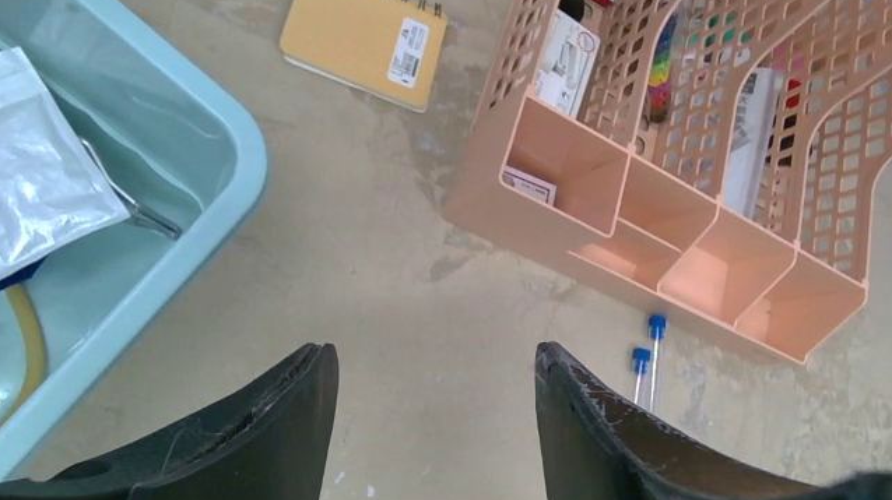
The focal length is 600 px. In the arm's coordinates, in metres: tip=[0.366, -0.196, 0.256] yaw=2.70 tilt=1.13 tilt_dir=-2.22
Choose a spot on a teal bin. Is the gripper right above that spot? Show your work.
Teal bin: pixel (175, 136)
Going straight down, the gripper lands at: (284, 386)
Error right in the image ≈ -0.071 m
Error up in the image ≈ 0.107 m
Image right, in the arm's axes = (cos(yaw), sin(yaw)) = (cos(2.70), sin(2.70)) = (-0.904, 0.427)
Image up, in the arm's axes = (-sin(yaw), cos(yaw)) = (-0.427, -0.904)
Move = error right × image right + error up × image up = -0.071 × (-0.904, 0.427) + 0.107 × (-0.427, -0.904) = (0.018, -0.127) m
New position = tip + move = (0.366, -0.196) + (0.018, -0.127) = (0.384, -0.323) m
Length of the move = √(0.018² + (-0.127)²) = 0.128 m
Lined up (within 0.02 m)? 0.128 ≥ 0.02, so no
